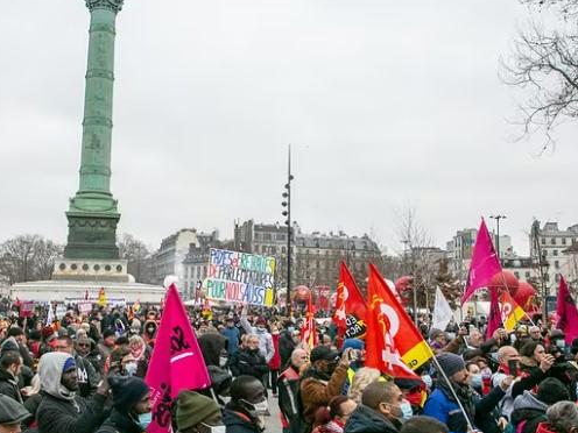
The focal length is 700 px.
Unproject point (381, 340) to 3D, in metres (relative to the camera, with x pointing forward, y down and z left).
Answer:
(6.60, 1.15, -0.85)

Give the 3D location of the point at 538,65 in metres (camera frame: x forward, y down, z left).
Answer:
(15.55, -3.24, -5.35)

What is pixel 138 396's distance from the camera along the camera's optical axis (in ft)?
14.9

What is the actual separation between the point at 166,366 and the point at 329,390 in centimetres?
132

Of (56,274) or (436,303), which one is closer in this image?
(436,303)

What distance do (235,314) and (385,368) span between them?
2264cm

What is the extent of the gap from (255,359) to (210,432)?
259 inches

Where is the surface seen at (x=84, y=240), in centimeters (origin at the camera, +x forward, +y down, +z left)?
(4914, 170, 1452)

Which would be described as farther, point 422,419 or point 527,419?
point 527,419

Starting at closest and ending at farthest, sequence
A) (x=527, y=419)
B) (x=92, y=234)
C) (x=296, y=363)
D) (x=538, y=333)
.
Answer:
(x=527, y=419)
(x=296, y=363)
(x=538, y=333)
(x=92, y=234)

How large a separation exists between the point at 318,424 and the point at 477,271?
9.81 metres

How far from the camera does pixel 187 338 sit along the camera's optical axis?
5.65 m

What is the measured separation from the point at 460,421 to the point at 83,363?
4.54 metres

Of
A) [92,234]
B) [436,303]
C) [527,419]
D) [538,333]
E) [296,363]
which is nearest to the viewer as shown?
[527,419]

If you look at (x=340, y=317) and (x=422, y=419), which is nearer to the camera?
(x=422, y=419)

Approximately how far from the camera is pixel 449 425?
590 cm

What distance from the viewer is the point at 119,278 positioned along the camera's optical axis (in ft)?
162

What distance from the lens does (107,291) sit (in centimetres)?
4581

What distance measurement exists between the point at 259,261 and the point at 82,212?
31.2 metres

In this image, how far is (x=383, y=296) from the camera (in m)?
6.75

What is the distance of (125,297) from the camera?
45.2m

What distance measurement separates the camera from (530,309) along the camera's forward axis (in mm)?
33602

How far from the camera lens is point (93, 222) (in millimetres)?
48808
